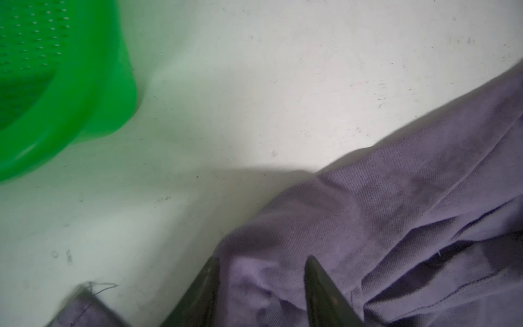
Query: Would the gripper have to move left or right to meet the green basket located at (68,86)?
Result: Left
Query: Forward gap along the gripper's axis between gripper tips and the green basket located at (68,86)?
Result: 0.5 inches
Query: In the hand cam, gripper up or down to aim squarely at the green basket located at (68,86)?
Result: Up
